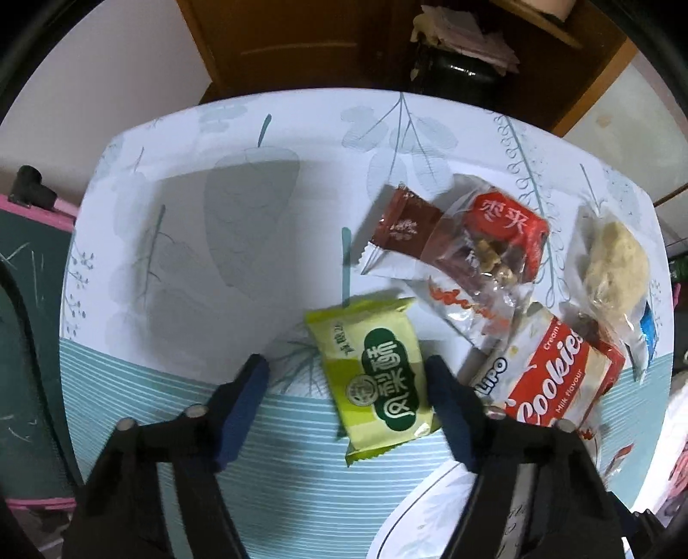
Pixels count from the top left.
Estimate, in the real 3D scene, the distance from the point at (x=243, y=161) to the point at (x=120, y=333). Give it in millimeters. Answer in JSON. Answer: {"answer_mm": 131}
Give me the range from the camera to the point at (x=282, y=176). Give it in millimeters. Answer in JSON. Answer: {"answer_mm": 135}
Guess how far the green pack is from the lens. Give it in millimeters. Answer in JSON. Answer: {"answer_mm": 101}
